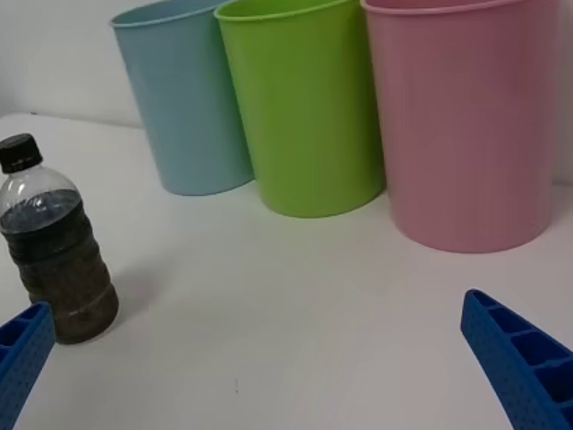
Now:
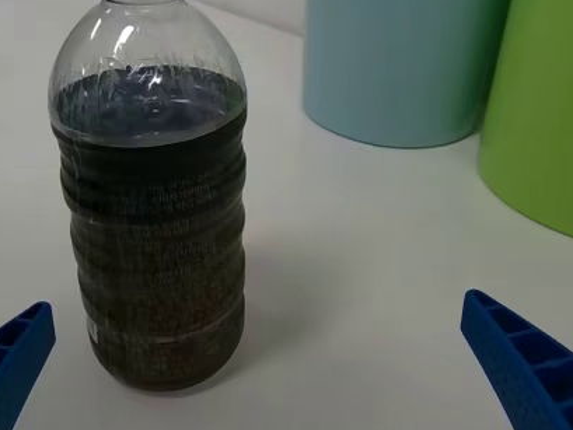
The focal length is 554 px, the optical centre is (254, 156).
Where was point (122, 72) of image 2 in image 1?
[22, 202]
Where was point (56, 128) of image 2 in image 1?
[2, 231]
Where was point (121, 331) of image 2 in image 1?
[53, 314]
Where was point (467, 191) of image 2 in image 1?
[250, 207]
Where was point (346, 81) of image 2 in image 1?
[174, 162]
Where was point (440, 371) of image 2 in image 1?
[215, 298]
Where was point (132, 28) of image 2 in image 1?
[23, 185]
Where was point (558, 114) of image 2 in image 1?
[268, 156]
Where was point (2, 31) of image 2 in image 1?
out of view
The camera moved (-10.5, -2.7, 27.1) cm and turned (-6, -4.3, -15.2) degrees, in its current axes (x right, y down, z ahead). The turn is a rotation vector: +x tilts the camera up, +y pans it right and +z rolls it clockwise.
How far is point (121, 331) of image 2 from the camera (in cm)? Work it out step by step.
In image 1: (53, 314)
Lens distortion: small
With the camera's turn undone = (53, 314) rotated by (6, 4.3, 15.2) degrees = (77, 201)
Disparity in y = 201 - 331 = -130 px
Pixels from centre = 201 - 156 = 45 px
Depth = (focal length * move down - pixels from centre * move ahead) / disparity = (554 * (-2.7) - 45 * 27.1) / (-130) = (-1495.8 - 1219.5) / (-130) = -2715.3 / (-130) = 20.9 cm
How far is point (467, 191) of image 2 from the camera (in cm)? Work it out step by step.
In image 1: (250, 207)
Lens distortion: small
With the camera's turn undone = (250, 207) rotated by (6, 4.3, 15.2) degrees = (286, 152)
Disparity in x = 286 - 467 = -181 px
Pixels from centre = 286 - 254 = 32 px
Depth = (focal length * move right - pixels from centre * move ahead) / disparity = (554 * (-10.5) - 32 * 27.1) / (-181) = (-5817 - 867.2) / (-181) = -6684.2 / (-181) = 36.9 cm
